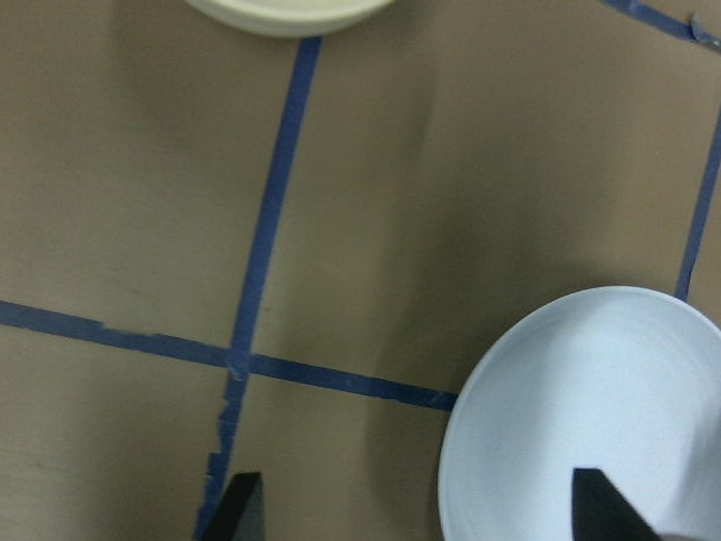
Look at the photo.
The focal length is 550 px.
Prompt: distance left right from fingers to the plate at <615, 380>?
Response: My estimate is 5.4 inches to the right.

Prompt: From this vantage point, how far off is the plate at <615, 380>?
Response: Maybe 13.2 inches.

